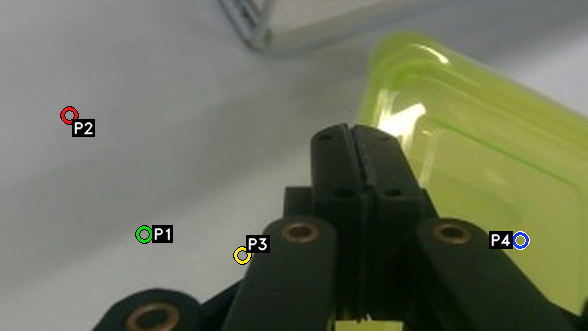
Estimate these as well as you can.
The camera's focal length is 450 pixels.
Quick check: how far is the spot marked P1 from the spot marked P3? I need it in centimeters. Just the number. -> 3
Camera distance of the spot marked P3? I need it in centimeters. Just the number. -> 16
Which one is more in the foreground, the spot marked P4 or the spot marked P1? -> spot marked P1
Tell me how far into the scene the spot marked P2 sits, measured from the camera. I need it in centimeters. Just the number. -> 16
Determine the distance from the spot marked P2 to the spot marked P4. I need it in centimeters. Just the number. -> 18
